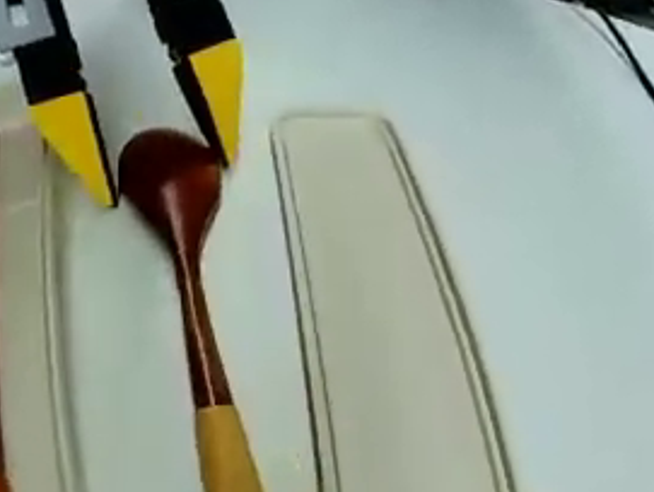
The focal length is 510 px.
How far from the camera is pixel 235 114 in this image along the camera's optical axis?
0.620ft

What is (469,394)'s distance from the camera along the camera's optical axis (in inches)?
5.86

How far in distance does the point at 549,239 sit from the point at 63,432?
0.193 meters

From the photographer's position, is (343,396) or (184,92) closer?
(343,396)

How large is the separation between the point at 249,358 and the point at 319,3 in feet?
0.916

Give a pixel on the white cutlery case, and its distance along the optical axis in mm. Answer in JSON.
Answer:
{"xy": [32, 362], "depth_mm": 134}

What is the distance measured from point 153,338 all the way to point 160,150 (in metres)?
0.070

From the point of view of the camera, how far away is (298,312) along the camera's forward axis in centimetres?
16.1

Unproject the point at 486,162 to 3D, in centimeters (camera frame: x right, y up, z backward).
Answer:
(7.5, 3.9, -22.8)

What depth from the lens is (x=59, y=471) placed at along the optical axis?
0.114 meters

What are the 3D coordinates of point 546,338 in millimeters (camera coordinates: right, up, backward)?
(79, -31, -167)

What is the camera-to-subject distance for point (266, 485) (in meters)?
0.123

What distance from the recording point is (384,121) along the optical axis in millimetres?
236

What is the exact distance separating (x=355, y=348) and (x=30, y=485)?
0.343 feet

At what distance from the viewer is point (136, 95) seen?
0.773 feet

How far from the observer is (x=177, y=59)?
17.7 cm

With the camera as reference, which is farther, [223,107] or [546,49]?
[546,49]

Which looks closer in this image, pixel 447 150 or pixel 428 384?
pixel 428 384
